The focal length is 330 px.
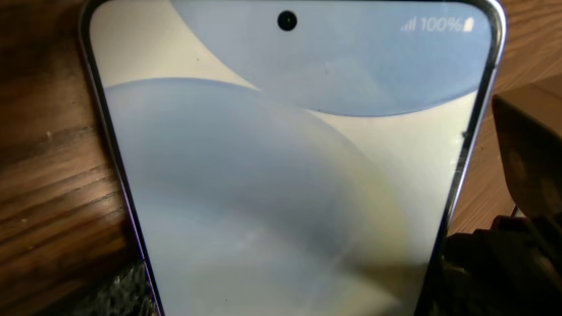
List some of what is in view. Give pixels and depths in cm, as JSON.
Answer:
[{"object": "slim rectangular smartphone", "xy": [293, 171], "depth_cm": 7.6}]

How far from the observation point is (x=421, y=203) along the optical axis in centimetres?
7.8

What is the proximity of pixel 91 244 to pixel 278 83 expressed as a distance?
64 millimetres

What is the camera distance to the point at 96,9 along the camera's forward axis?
0.063 meters

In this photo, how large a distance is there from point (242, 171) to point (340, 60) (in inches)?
1.28

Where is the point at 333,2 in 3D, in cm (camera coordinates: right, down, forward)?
(1.0, -2.8, 6.0)

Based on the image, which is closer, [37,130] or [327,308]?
[37,130]

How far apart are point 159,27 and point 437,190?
6.9 centimetres

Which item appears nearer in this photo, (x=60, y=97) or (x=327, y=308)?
(x=60, y=97)

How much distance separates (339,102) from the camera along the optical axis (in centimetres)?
6.8

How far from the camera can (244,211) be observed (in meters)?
0.081

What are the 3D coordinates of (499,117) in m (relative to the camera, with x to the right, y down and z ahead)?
(0.064, -0.012, 0.094)

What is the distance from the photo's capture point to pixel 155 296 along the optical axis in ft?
0.310

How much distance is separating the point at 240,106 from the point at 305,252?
4.2 cm

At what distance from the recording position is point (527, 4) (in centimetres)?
18.9

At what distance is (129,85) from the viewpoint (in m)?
0.068

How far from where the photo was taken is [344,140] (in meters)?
0.072

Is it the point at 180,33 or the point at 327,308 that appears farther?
the point at 327,308
